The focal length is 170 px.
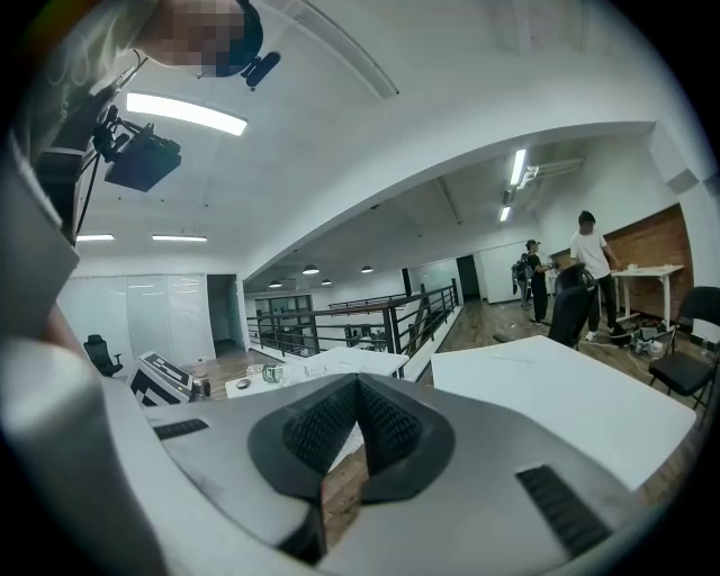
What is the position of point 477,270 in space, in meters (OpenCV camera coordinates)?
(3.929, -0.513, 4.974)

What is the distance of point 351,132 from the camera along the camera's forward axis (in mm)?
1726

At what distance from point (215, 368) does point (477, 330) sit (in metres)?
5.610

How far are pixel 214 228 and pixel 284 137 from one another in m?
3.415

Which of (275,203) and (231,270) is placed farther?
(231,270)

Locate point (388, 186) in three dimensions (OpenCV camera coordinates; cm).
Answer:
(28.2, -97.0, 149.5)

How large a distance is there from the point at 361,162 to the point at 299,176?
4.343 ft

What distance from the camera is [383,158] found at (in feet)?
4.951

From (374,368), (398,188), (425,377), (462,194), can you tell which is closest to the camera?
(374,368)

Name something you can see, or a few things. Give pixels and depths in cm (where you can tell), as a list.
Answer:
- dark railing (388, 321): 164.9 cm
- white table (563, 395)

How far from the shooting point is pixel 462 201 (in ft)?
13.036

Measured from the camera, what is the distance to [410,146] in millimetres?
1318

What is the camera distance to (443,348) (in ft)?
8.288

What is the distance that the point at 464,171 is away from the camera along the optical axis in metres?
2.787

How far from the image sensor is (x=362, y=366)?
2.574 ft

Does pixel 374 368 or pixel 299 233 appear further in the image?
pixel 299 233

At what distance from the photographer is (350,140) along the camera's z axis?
5.726 feet

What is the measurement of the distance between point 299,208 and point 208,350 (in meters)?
4.386
